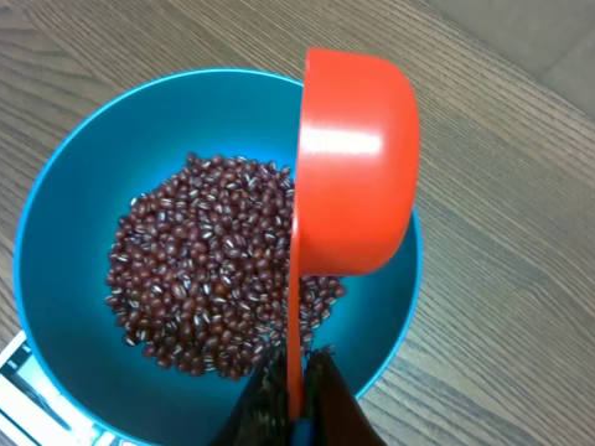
Judging by eye, point <143, 107> is 194 millimeters from the camera.
Measured point to point, point <353, 341> and point <16, 323> are 204 millimeters apart.
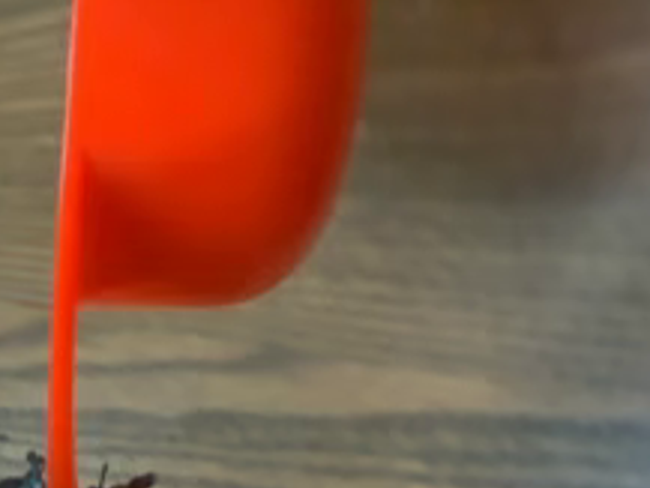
Judging by eye, point <163, 420> is 231 millimeters from the camera.
Measured point to point, point <438, 244> and point <567, 375> are 29 millimeters apart.
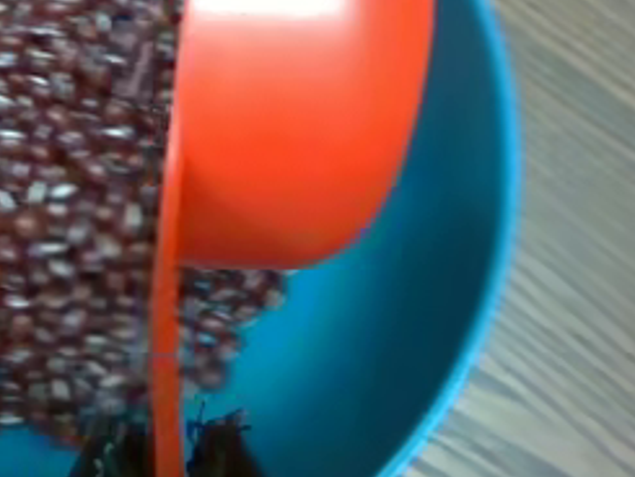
Judging by eye, point <571, 408> is 254 millimeters from the camera.
Measured point to point, point <571, 408> and point <133, 130> are 147 millimeters apart.
